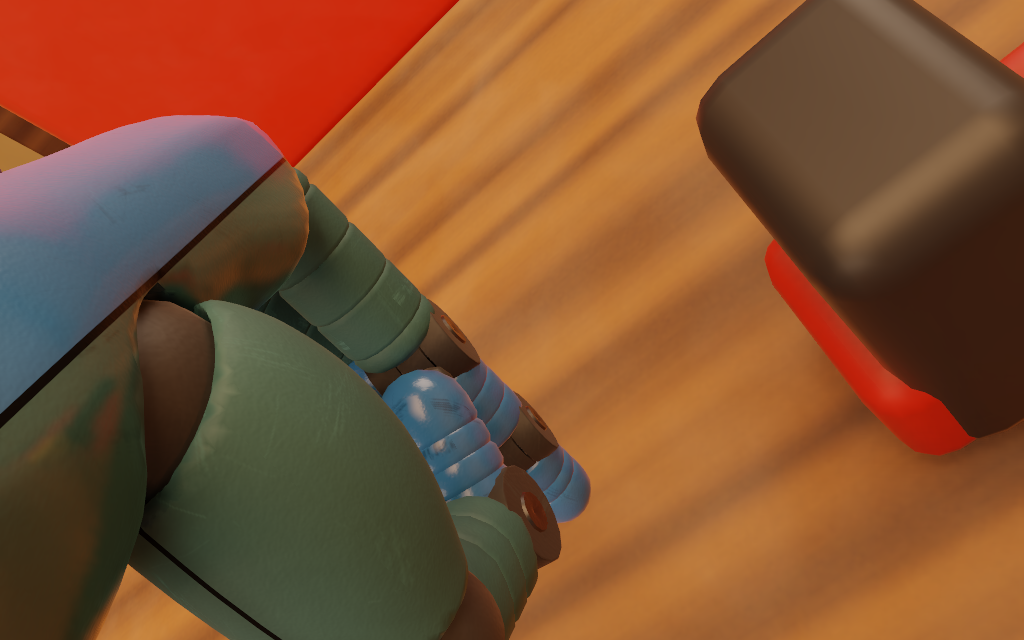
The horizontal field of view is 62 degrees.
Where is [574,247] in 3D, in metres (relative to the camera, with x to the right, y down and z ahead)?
(0.020, -0.023, 0.269)

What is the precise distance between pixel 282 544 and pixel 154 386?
0.020 metres

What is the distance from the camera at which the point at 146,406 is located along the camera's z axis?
78 millimetres

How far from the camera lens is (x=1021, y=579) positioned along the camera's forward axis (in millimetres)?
159

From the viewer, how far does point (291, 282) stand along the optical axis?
0.137 meters

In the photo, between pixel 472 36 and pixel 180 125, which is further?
pixel 472 36

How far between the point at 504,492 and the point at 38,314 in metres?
0.079

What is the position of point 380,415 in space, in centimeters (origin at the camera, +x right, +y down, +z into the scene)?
(-1.4, 1.0, 9.4)

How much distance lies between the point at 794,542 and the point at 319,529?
0.135 m

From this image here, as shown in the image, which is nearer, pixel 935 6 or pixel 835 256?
pixel 835 256

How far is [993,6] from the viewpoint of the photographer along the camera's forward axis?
21.2 cm

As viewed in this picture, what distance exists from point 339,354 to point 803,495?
10.7 cm

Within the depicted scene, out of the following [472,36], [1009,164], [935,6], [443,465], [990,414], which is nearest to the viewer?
[1009,164]

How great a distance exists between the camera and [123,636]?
337 millimetres

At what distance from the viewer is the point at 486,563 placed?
0.115 meters

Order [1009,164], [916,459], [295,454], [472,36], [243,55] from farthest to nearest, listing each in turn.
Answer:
1. [243,55]
2. [472,36]
3. [916,459]
4. [1009,164]
5. [295,454]

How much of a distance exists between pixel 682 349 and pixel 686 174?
0.057 metres

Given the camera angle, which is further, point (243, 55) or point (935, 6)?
point (243, 55)

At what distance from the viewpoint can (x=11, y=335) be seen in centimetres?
6.6

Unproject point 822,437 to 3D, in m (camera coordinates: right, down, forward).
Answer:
(0.070, 0.027, 0.194)

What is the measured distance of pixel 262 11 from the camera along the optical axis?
0.878m

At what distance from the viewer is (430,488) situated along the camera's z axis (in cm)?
9.8

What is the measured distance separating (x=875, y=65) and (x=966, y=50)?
0.012 meters
